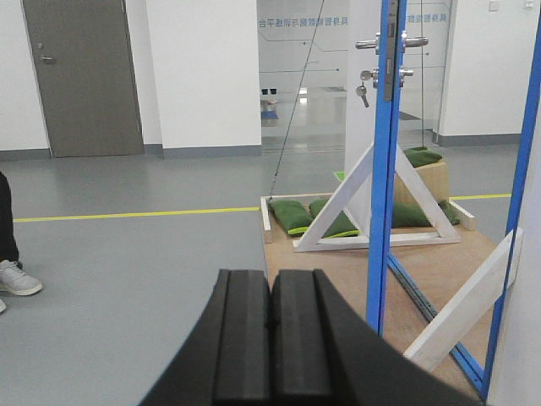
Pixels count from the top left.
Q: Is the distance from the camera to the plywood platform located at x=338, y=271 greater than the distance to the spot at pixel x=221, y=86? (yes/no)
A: no
